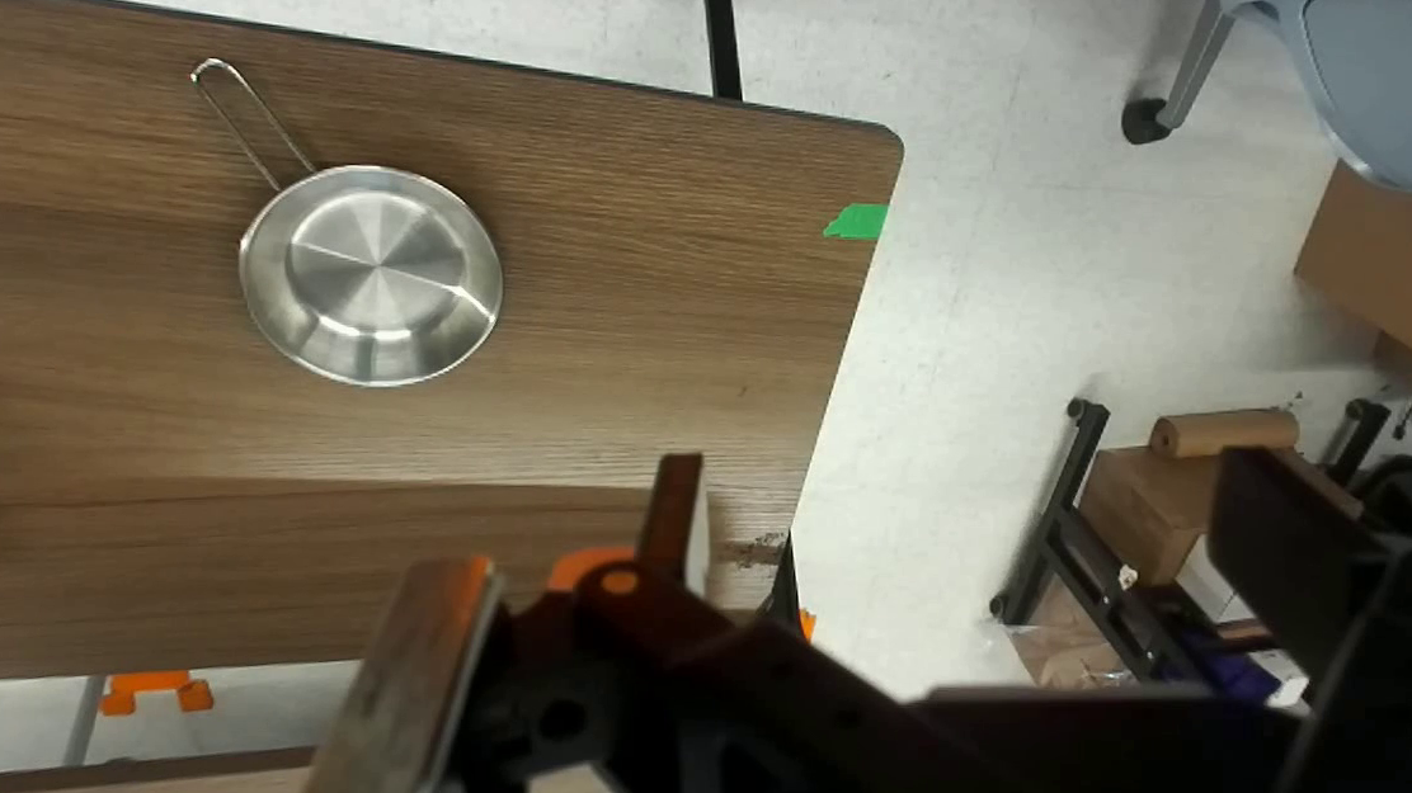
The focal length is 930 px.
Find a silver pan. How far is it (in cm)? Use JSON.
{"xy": [371, 277], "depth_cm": 53.6}
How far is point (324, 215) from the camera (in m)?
0.514
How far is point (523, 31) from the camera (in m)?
1.132
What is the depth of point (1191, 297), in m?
1.597
